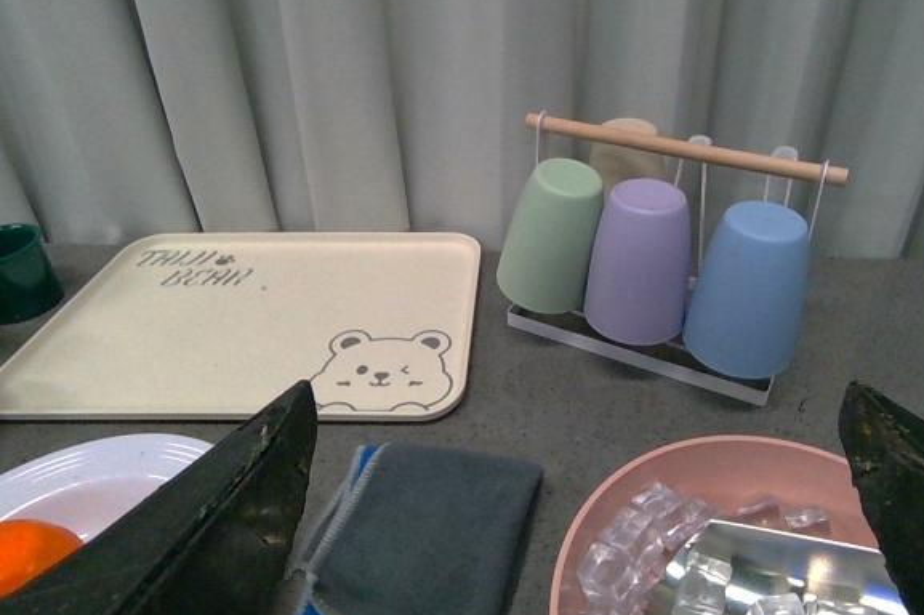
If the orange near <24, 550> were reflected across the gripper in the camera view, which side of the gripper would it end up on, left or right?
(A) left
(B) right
(B)
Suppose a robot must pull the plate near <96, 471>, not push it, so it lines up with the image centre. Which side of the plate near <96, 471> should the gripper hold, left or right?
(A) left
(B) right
(B)
